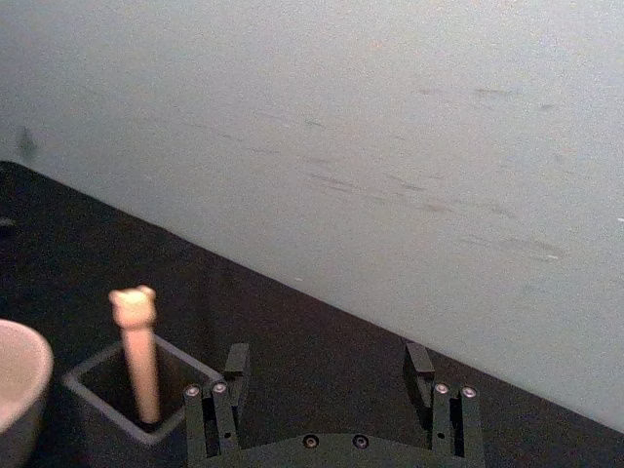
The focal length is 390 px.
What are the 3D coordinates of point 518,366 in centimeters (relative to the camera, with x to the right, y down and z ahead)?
(23.1, 14.6, 42.1)

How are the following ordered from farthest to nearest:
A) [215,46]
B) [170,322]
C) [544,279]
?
[215,46] > [170,322] > [544,279]

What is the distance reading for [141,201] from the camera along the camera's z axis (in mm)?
636

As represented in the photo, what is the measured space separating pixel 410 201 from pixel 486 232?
0.272 feet

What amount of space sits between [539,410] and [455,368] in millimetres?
88

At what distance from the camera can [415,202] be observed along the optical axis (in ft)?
1.372

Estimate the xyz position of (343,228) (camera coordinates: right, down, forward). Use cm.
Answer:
(4.2, -0.7, 47.2)

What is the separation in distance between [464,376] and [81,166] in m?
0.697

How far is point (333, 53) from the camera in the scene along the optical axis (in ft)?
1.343

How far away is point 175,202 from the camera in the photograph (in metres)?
0.600

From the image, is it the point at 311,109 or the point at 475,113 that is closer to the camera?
the point at 475,113

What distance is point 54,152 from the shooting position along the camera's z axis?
2.339 feet

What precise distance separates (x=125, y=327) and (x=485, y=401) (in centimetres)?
35.7

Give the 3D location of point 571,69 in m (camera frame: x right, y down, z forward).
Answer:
(0.219, -0.137, 0.318)

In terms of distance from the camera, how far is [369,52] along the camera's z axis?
392mm

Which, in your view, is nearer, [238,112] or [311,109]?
[311,109]

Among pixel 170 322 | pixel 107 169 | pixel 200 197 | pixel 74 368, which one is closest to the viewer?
pixel 74 368

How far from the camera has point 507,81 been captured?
0.342 metres

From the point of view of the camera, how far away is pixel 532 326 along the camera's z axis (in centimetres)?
40.1

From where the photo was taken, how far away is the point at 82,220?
1.974 feet

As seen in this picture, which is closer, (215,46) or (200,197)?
(215,46)

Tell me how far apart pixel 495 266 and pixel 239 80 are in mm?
369

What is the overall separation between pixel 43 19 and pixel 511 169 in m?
0.721
